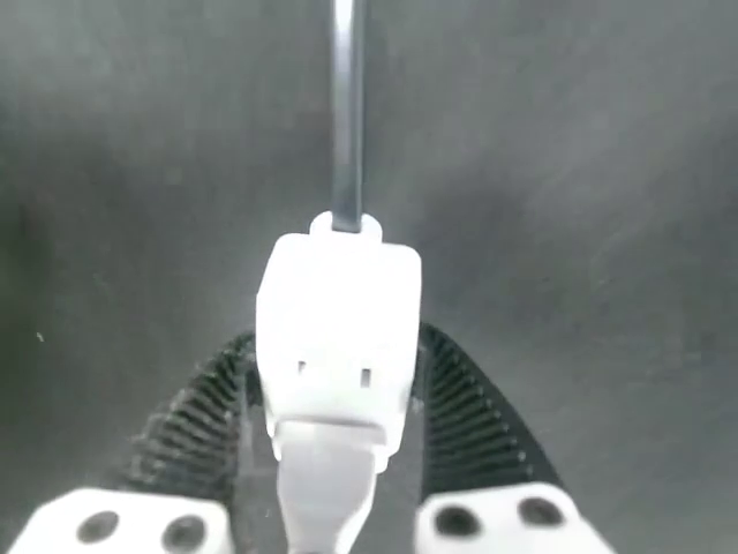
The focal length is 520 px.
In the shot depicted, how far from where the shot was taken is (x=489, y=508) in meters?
0.076

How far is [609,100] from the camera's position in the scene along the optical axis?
133 mm

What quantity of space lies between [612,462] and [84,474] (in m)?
0.217

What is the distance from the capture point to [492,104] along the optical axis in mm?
135

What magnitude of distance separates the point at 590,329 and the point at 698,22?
0.091 metres

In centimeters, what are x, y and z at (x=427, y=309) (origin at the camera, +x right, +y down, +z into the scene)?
(2.1, 1.3, 17.0)

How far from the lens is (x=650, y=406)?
0.186 meters

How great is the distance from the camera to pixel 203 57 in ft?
0.435

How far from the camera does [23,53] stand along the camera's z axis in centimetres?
13.5

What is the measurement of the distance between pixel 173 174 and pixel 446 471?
11.1 centimetres

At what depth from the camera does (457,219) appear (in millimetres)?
153

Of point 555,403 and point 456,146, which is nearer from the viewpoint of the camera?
point 456,146

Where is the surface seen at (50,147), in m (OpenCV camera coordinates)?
(-0.088, -0.035, 0.148)

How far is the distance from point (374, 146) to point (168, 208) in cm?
6.4

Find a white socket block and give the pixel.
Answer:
(337,300)

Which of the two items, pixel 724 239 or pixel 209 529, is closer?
pixel 209 529

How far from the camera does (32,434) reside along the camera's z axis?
21.4 cm

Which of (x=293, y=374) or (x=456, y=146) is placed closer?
(x=293, y=374)
